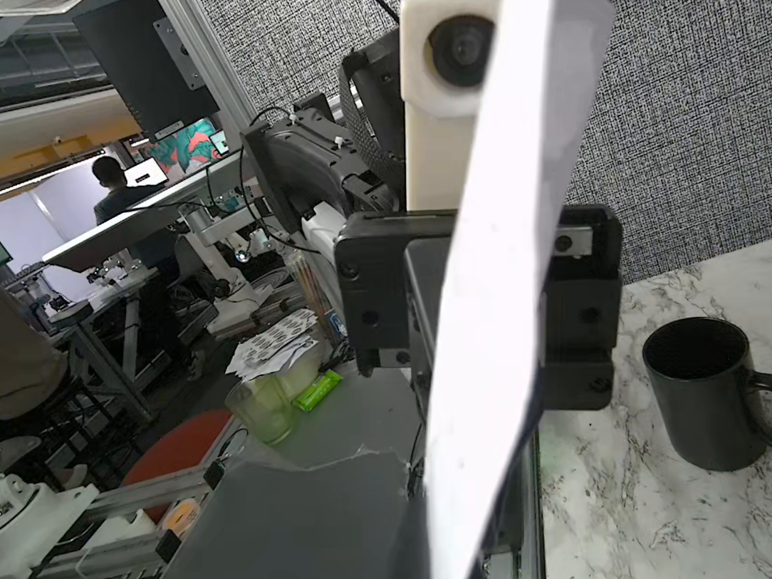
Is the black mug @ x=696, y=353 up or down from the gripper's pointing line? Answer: down
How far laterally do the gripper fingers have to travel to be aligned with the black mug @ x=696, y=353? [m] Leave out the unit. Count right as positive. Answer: 0.251
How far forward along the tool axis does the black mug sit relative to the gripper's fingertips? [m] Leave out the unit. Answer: 0.314
